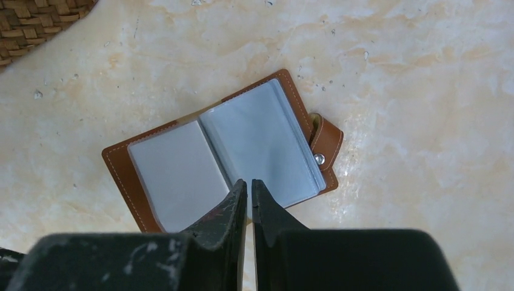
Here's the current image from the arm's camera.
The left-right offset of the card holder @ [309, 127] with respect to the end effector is 4.4 cm right.
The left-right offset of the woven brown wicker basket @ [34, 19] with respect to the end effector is 16.6 cm left.
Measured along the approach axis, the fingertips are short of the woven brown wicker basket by 12.2 cm.
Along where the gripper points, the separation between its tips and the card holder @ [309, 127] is 6.2 cm.
